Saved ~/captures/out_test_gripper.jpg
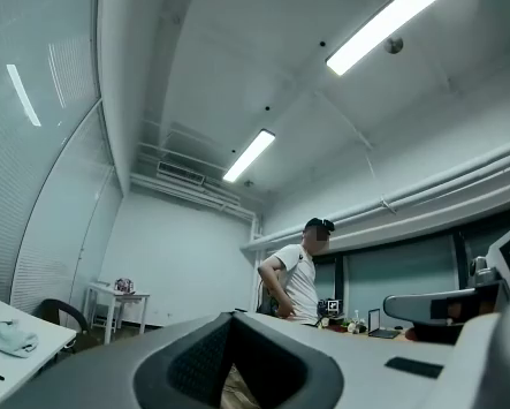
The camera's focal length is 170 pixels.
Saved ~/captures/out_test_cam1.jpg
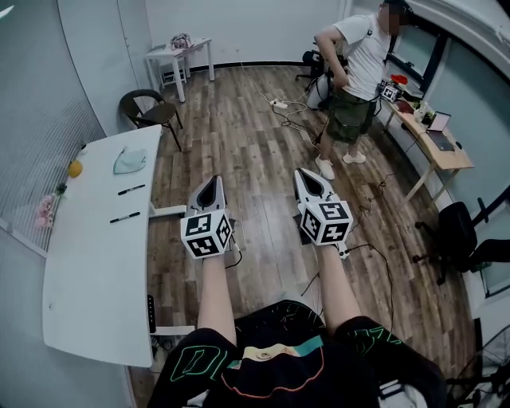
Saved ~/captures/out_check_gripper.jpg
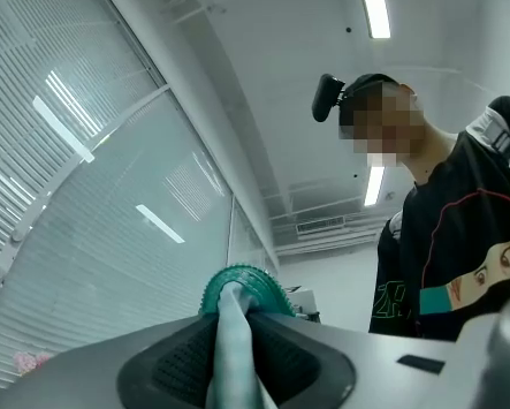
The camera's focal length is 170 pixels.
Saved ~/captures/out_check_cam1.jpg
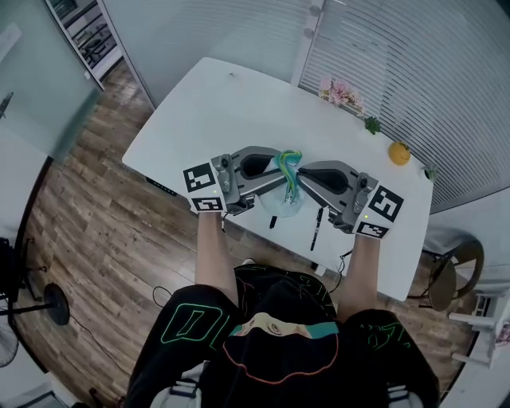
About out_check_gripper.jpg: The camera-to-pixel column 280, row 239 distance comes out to 3.6 m.
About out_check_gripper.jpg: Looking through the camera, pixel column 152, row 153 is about 0.8 m away.
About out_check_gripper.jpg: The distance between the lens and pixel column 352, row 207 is 3.4 m.
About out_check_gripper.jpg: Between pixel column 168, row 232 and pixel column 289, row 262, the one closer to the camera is pixel column 168, row 232.
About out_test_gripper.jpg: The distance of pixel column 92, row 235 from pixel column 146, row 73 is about 2.2 m.
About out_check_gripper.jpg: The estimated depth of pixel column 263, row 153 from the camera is 2.6 m.
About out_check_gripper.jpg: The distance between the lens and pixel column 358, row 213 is 3.3 m.
